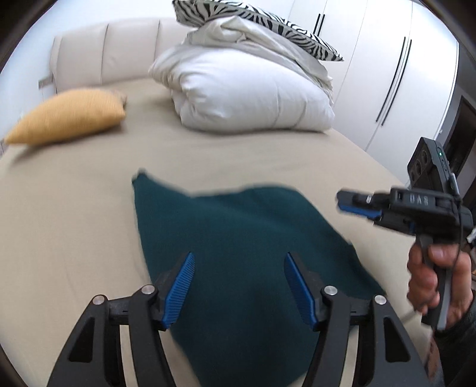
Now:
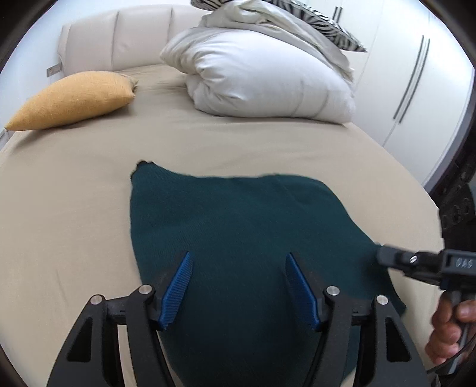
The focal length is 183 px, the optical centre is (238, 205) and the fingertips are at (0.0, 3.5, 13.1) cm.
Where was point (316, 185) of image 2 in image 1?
[292, 192]
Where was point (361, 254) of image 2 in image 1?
[339, 254]
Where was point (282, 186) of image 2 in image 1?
[262, 194]
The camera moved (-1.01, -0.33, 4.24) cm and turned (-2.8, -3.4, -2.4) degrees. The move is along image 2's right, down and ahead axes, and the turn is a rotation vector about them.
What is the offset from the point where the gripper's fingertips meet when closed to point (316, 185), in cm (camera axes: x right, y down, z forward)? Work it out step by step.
In image 1: (292, 192)
Lens distortion: too large to triangulate
Depth: about 22.6 cm
Right of the camera: about 10.2 cm
Down from the camera: about -2.7 cm
Offset = (right, down, depth) - fingertips = (10.2, -2.7, 22.6) - (0.0, 3.5, 13.1) = (10.2, -6.2, 9.5) cm
Between the fingers? no
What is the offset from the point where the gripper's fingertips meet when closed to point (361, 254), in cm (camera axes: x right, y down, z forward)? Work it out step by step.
In image 1: (339, 254)
Lens distortion: too large to triangulate
Depth: about 16.2 cm
Right of the camera: about 13.4 cm
Down from the camera: about 5.4 cm
Offset = (right, down, depth) - fingertips = (13.4, 5.4, 16.2) - (0.0, 3.5, 13.1) = (13.4, 1.9, 3.1) cm
Between the fingers? no
